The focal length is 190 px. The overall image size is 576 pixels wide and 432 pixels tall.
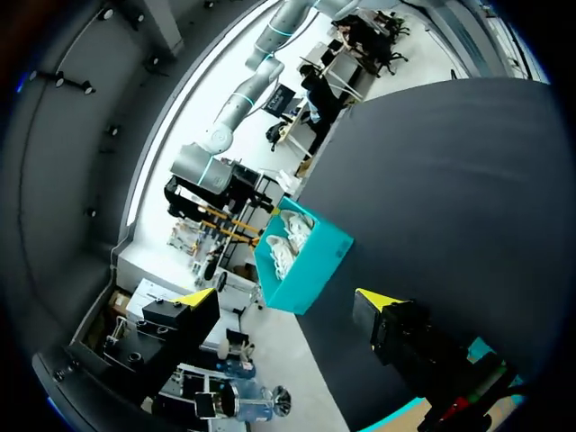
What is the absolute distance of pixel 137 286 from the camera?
2541mm

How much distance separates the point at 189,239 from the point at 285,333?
2.44m

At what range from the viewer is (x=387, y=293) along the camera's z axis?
0.36m

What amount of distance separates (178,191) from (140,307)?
180.7cm

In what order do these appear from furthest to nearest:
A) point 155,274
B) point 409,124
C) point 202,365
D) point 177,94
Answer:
1. point 155,274
2. point 177,94
3. point 202,365
4. point 409,124

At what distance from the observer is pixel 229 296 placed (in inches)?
119.41

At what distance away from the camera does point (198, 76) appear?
2.14 m

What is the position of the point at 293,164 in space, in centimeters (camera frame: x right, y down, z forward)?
(13.8, -101.7, 332.2)

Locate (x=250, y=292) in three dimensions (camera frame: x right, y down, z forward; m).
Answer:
(-0.543, 1.089, 2.731)

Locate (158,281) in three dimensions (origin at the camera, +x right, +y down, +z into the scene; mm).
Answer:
(-2201, 1046, 2635)

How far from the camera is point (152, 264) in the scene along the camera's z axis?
280.3 centimetres

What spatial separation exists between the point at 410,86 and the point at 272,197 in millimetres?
2847

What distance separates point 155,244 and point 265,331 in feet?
8.76

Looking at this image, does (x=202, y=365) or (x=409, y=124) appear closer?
(x=409, y=124)

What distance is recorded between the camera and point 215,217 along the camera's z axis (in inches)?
108.09

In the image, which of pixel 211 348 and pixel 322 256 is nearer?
pixel 322 256

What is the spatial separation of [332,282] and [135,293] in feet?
9.93

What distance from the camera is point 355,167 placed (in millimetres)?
676

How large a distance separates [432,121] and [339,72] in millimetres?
3775

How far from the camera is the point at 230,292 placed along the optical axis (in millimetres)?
2995

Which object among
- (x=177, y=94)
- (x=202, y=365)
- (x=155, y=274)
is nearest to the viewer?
(x=202, y=365)

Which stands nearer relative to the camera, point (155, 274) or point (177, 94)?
point (177, 94)

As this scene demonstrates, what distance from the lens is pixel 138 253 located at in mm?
2763
